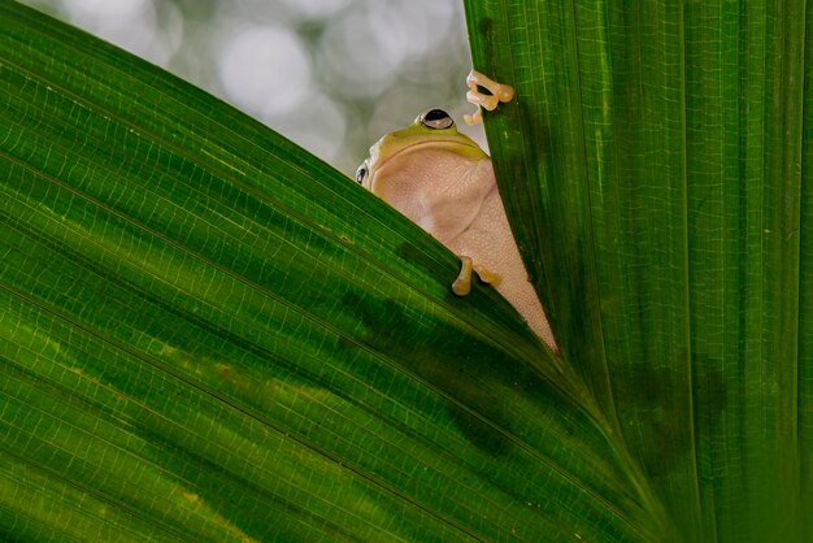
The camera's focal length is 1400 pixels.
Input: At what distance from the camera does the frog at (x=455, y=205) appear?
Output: Roughly 11.8 inches.
